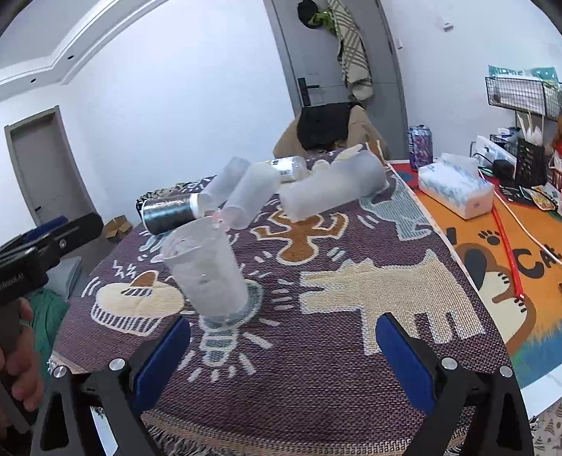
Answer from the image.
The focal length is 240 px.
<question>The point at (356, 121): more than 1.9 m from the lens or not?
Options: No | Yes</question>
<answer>No</answer>
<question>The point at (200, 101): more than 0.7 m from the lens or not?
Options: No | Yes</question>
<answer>Yes</answer>
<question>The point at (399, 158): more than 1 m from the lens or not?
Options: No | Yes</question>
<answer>Yes</answer>
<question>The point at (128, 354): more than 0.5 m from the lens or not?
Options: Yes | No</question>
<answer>No</answer>
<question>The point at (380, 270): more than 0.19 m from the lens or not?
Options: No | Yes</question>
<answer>Yes</answer>
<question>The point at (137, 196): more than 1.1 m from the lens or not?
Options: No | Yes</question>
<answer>Yes</answer>
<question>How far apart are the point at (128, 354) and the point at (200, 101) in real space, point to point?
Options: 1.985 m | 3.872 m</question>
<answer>1.985 m</answer>
